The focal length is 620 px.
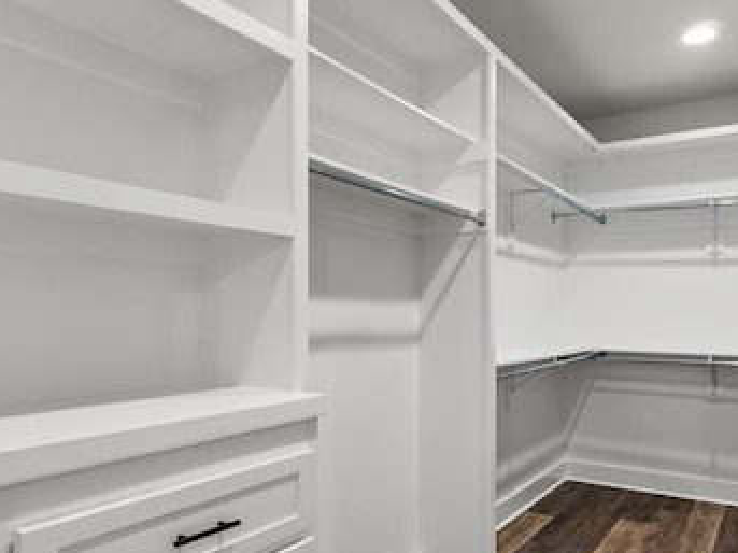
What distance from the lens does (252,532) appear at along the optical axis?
1180 mm

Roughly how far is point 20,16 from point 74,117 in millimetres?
190

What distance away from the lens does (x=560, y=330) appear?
12.9ft

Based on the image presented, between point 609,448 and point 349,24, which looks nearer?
point 349,24

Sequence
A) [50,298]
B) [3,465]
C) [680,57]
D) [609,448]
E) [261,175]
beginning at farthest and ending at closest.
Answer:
1. [609,448]
2. [680,57]
3. [261,175]
4. [50,298]
5. [3,465]

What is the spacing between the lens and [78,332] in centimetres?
129

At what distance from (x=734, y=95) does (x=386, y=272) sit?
2.79 m

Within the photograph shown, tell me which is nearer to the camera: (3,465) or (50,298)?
(3,465)

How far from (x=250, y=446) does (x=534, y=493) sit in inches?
110

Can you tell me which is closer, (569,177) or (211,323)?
(211,323)

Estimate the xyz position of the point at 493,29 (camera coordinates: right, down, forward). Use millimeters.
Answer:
(606, -1182, 3054)

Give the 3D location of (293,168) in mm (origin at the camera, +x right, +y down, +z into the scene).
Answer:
(-167, -240, 1442)

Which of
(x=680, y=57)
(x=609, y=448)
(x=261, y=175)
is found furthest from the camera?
(x=609, y=448)

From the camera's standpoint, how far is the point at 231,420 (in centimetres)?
114

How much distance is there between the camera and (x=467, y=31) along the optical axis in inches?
87.9

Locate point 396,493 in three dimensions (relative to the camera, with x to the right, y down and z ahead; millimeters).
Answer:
(110, 841, 2352)

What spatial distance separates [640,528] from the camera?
307 centimetres

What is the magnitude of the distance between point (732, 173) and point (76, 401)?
11.9ft

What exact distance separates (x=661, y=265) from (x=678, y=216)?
0.31 metres

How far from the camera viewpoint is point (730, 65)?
11.0ft

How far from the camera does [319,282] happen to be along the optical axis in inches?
79.8

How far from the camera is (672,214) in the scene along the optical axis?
3.69m

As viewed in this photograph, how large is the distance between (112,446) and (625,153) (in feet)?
11.8
